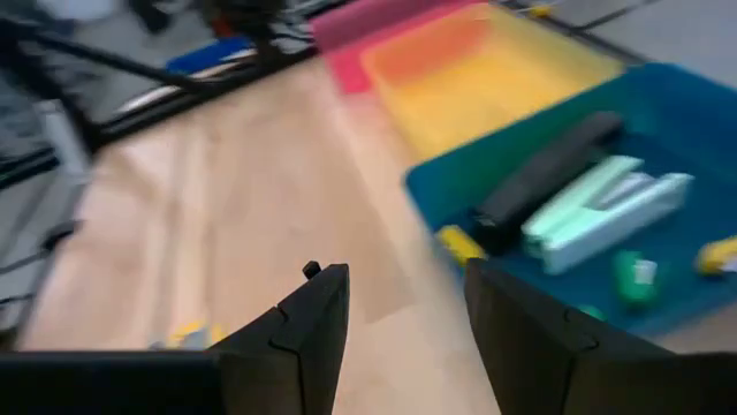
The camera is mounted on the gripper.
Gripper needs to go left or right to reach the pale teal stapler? right
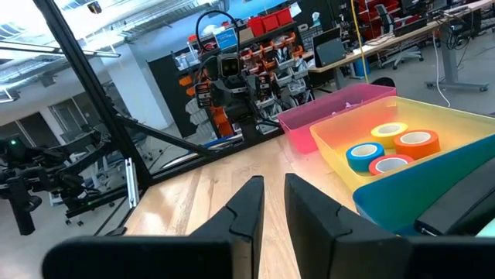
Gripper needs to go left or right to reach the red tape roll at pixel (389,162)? right
